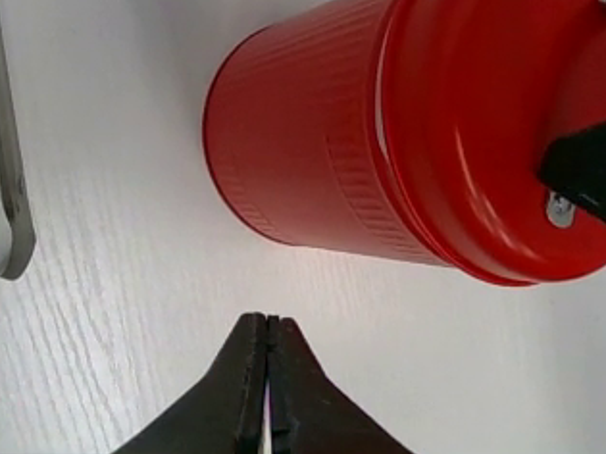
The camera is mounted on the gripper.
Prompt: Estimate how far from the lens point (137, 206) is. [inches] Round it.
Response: 13 inches

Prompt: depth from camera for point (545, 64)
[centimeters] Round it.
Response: 21 centimeters

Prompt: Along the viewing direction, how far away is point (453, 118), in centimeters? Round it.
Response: 19 centimeters

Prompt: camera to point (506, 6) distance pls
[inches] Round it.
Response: 8 inches

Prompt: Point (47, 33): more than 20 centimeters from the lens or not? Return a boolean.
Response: true

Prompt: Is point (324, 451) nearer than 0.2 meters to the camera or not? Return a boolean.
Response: true

